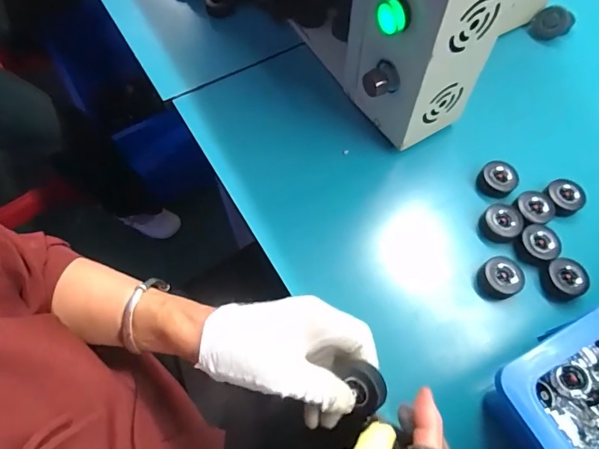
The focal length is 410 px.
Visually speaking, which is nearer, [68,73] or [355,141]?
[355,141]

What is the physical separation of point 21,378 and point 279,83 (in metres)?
0.40

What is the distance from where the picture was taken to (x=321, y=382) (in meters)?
0.30

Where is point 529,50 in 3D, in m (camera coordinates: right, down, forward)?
(0.285, -0.216, 0.515)

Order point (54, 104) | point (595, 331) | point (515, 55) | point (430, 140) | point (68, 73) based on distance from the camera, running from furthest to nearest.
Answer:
point (68, 73), point (54, 104), point (515, 55), point (430, 140), point (595, 331)

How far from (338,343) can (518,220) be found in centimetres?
23.0

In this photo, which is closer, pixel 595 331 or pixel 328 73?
pixel 595 331

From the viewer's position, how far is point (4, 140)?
0.78 metres

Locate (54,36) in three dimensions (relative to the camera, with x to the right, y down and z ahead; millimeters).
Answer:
(-673, -518, 1141)

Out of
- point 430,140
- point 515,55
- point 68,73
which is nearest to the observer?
point 430,140

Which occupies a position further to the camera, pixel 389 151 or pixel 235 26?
pixel 235 26

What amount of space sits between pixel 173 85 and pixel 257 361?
34.4 centimetres

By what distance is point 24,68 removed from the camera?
868mm

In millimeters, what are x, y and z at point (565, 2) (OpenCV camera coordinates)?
(345, -287, 537)

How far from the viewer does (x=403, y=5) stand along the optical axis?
33.9 centimetres

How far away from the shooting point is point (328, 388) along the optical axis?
29.8 centimetres

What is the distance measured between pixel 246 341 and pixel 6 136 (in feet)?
2.42

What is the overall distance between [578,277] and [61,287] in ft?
1.52

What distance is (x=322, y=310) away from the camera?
1.032 ft

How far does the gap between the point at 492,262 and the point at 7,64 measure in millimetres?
992

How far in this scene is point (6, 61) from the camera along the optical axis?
86.0 cm

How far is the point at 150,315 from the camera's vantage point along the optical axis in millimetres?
325

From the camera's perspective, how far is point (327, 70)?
0.49 m
